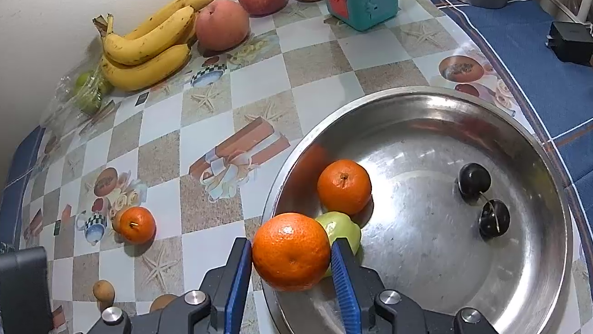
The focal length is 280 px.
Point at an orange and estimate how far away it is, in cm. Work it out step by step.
Location: (290, 248)
Edges: (291, 212), (291, 290)
Span in the image = 290 − 212 = 78 px
Real span ≈ 3.5 cm
Depth = focal length × real span ÷ span in the image = 280 × 3.5 ÷ 78 = 12.6 cm
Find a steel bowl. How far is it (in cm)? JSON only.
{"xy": [411, 138], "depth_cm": 21.7}
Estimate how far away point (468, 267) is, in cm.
16.7
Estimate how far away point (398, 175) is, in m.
0.213
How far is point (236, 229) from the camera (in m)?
0.234
